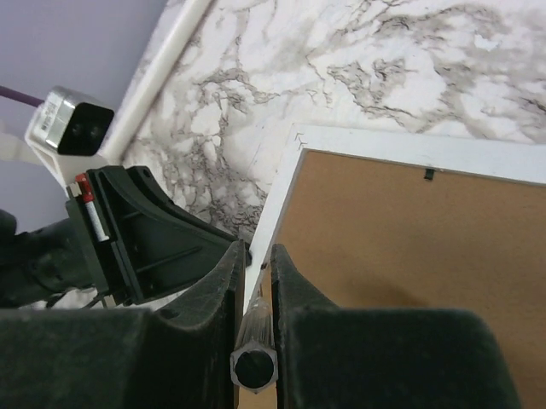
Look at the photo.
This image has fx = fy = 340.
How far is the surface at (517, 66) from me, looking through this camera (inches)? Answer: 7.1 in
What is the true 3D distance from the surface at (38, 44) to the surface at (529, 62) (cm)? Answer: 61.0 cm
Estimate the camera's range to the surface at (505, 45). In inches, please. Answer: 7.4 in
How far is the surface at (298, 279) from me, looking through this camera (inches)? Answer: 3.9 in
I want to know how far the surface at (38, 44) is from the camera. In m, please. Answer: 0.496 m
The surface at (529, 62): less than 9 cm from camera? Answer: No
